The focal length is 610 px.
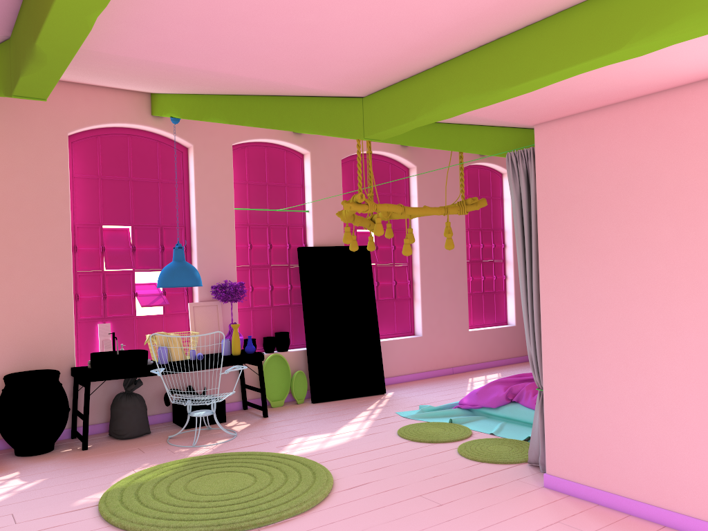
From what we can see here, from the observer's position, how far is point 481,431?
6.72 m

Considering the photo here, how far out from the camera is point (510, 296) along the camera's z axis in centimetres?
1159

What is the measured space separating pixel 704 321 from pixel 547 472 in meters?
1.79

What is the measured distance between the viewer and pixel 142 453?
632 centimetres

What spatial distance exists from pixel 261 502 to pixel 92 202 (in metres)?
4.54

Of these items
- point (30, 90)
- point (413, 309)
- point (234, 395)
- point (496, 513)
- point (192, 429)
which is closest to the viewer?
point (30, 90)

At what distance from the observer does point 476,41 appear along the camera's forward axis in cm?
309

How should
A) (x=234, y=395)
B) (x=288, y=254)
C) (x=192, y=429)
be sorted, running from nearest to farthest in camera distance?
(x=192, y=429) → (x=234, y=395) → (x=288, y=254)

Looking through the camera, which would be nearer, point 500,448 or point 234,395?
point 500,448

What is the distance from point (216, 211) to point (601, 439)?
5.52m

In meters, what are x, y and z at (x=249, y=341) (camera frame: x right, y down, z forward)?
(-1.32, 0.88, 7.76)

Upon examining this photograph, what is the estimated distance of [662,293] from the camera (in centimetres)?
414

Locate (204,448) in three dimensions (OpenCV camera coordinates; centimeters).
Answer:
(-157, 185, 644)

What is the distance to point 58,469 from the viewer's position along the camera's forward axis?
5.88 metres

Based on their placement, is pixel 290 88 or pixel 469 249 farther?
pixel 469 249

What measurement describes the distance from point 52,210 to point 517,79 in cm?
586

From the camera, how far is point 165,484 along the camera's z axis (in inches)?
204

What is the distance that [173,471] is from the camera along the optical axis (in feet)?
18.1

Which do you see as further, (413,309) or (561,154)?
(413,309)

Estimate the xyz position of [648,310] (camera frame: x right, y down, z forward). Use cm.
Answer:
(203, 26, 422)

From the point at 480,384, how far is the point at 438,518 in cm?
531

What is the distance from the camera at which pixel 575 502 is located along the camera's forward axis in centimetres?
462

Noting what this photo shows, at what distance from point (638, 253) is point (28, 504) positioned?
5.09 metres
